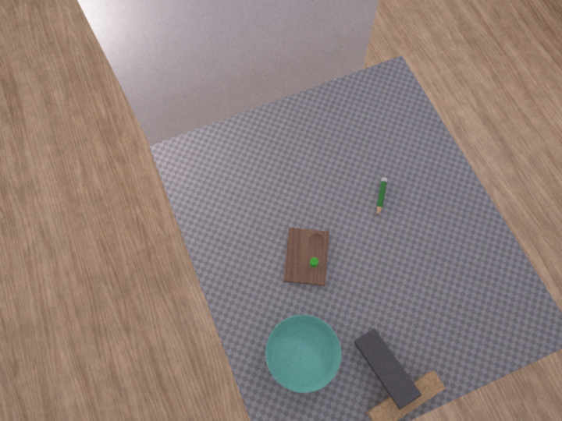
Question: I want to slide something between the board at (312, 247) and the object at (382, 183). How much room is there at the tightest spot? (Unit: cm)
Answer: 10 cm

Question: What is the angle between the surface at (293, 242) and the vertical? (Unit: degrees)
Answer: 90°

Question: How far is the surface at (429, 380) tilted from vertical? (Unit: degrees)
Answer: 89°

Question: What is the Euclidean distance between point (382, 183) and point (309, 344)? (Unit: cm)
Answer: 36 cm

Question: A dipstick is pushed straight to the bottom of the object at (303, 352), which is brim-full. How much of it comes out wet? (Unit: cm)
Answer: 3 cm

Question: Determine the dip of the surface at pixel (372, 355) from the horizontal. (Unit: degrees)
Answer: 13°

